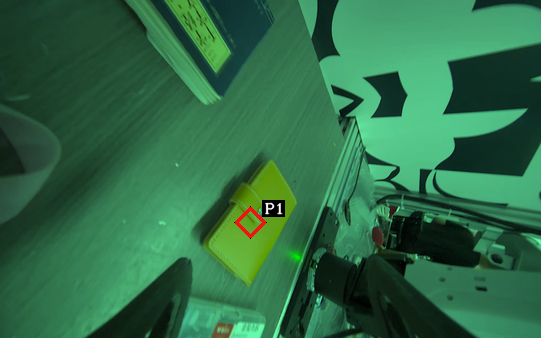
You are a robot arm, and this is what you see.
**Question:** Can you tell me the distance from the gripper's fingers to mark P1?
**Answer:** It measures 10 centimetres.

